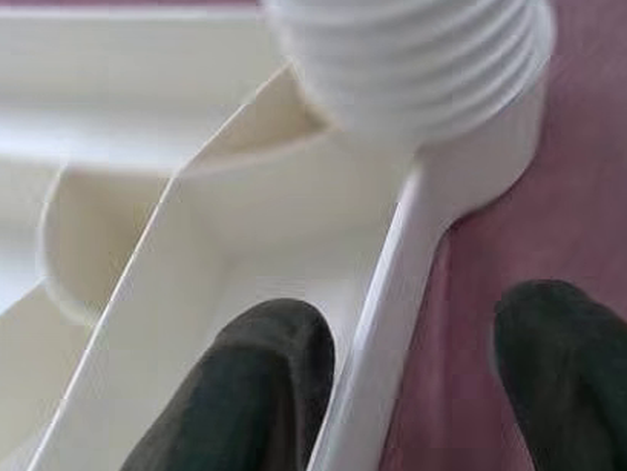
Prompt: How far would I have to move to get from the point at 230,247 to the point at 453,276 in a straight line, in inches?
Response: 2.6in.

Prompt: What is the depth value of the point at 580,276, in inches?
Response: 6.5in.

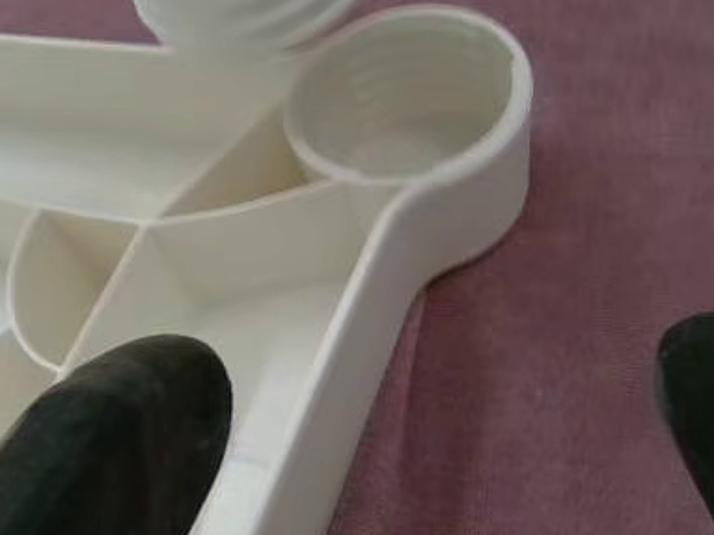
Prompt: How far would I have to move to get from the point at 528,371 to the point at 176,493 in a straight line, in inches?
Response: 5.2in.

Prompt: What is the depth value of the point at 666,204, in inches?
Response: 8.6in.

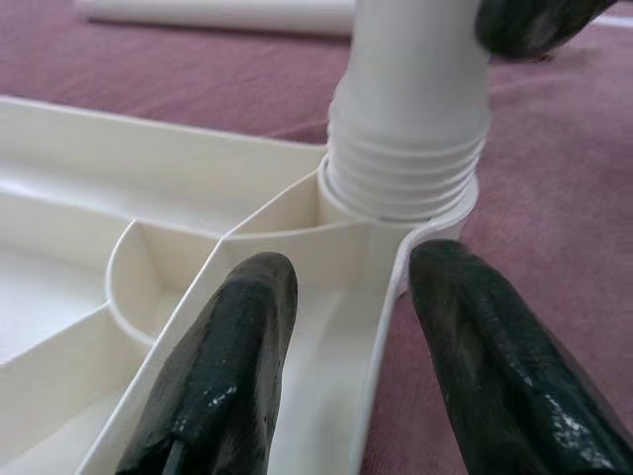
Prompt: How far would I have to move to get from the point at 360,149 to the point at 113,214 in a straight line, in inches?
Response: 4.0in.

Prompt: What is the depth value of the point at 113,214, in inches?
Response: 6.1in.

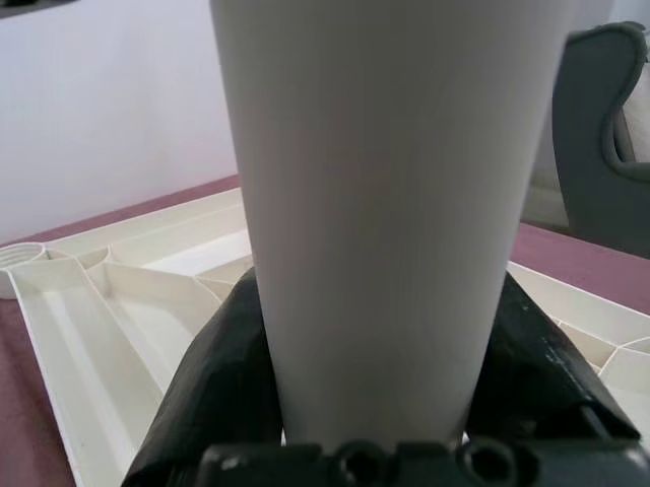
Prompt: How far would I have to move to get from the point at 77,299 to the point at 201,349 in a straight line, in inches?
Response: 14.3in.

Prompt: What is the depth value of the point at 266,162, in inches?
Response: 2.4in.

